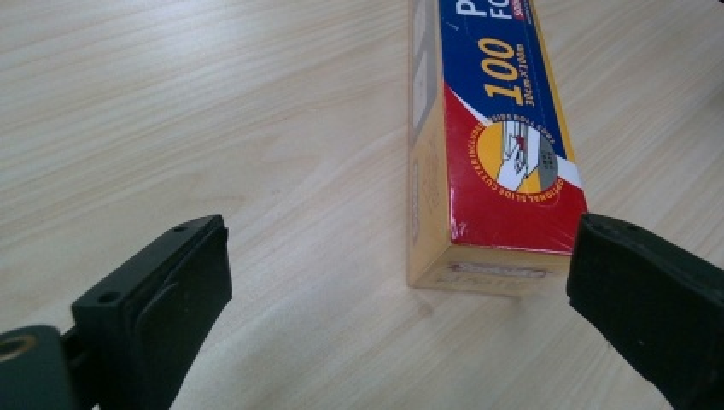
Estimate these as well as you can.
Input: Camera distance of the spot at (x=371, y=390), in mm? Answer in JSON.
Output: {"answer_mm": 136}
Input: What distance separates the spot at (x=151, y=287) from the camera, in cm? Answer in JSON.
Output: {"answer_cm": 6.2}
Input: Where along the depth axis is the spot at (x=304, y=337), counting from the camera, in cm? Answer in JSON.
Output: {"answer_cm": 14.1}
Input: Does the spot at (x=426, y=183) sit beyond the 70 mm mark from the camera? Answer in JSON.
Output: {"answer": true}
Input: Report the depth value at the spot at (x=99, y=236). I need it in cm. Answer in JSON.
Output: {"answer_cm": 14.6}
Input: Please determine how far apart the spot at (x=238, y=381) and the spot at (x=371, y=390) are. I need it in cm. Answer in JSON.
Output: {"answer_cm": 4.8}
